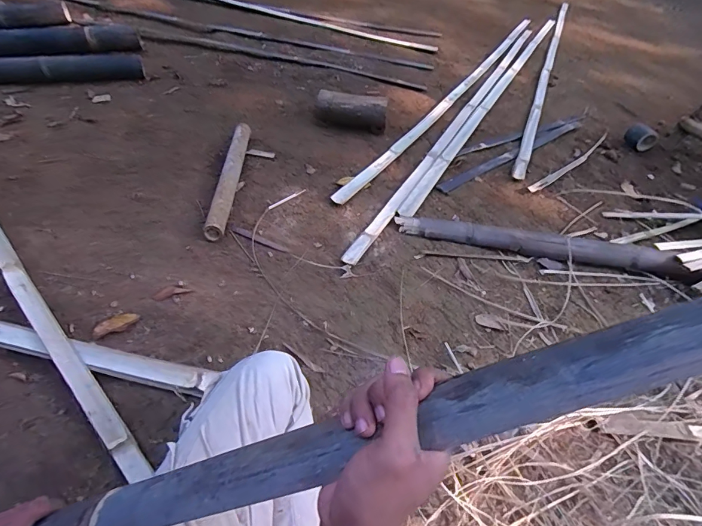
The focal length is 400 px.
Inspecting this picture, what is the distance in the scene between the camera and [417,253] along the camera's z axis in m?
1.205

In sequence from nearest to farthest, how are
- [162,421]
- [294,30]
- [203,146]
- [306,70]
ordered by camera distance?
[162,421], [203,146], [306,70], [294,30]

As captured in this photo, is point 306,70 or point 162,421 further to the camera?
point 306,70

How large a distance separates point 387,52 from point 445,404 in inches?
95.62

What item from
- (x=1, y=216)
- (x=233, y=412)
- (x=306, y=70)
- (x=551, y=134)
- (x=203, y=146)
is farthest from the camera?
(x=306, y=70)

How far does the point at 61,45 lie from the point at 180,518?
2193 millimetres

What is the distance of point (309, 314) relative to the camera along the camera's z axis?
39.58 inches

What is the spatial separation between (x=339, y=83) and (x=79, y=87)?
1.129 metres

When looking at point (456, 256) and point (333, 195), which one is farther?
point (333, 195)

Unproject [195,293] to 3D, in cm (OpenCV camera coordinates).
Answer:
(-39.1, 7.6, 101.9)

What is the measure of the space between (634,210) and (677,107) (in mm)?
1054

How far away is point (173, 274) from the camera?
1.064 metres

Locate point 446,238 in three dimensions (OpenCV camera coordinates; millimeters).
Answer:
(294, -76, 1246)

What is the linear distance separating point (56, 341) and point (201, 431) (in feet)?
1.710

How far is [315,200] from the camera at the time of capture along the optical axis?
134.5 centimetres

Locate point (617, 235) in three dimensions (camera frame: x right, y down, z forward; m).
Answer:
(0.877, -0.090, 1.332)

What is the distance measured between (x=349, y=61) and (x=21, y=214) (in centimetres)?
163.4

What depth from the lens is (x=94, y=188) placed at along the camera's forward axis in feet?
4.180

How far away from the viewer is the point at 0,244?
1037 millimetres

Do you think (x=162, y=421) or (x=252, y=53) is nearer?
(x=162, y=421)

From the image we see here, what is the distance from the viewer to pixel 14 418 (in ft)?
2.549

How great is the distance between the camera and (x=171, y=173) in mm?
1412

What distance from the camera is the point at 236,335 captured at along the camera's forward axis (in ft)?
3.077
